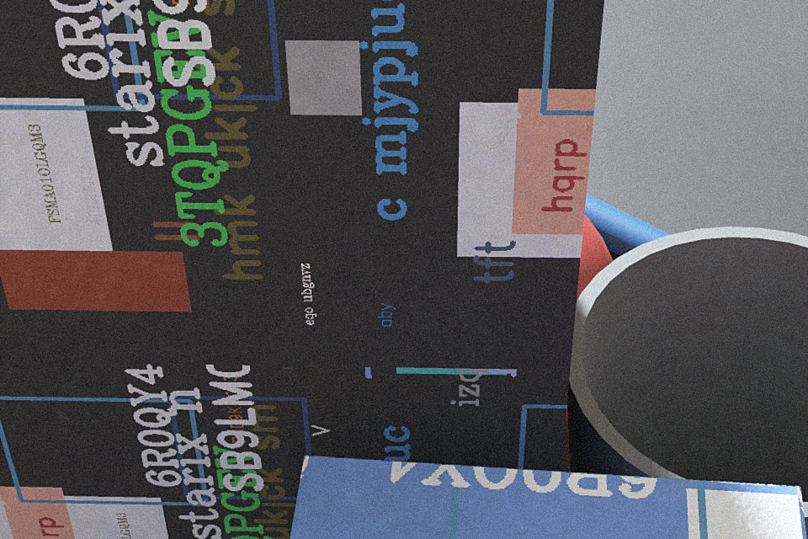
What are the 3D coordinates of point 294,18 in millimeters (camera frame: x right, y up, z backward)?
(-14, 32, -196)

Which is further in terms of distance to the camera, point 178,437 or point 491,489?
point 178,437

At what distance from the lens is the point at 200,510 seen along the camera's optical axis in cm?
26.8

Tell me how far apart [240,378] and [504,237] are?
0.051 metres

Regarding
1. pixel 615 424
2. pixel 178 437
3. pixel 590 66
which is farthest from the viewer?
pixel 615 424

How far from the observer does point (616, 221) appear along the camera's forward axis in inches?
17.79

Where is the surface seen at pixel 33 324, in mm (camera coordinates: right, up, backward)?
(-57, -8, -237)

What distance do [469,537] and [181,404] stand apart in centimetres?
5.5

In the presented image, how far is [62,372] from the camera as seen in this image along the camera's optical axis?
0.244 meters

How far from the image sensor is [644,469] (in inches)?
10.20

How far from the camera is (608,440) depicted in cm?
26.4

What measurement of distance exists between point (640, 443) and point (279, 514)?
0.311 feet

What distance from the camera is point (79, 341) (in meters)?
0.239

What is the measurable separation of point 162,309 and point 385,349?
0.035m

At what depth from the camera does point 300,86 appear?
0.204m

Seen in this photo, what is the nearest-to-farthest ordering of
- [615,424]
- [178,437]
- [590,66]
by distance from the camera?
[590,66], [178,437], [615,424]

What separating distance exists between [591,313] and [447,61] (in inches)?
3.89

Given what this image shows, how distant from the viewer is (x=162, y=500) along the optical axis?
266 mm

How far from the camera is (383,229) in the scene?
22.1cm

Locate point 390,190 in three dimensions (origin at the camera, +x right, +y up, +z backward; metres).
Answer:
(-0.002, 0.011, -0.216)

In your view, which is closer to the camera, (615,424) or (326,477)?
(326,477)

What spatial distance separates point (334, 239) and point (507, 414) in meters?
0.046
